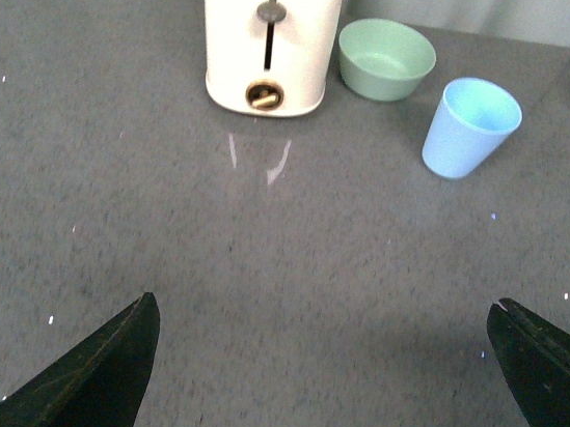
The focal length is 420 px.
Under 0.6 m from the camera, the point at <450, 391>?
Yep
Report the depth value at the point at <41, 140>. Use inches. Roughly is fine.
Approx. 16 in
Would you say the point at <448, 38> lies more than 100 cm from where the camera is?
Nope
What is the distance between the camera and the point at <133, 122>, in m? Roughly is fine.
Approx. 0.44 m
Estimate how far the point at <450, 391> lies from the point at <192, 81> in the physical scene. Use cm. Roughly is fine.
Approx. 41 cm
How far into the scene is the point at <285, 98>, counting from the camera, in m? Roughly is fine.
Approx. 0.42 m
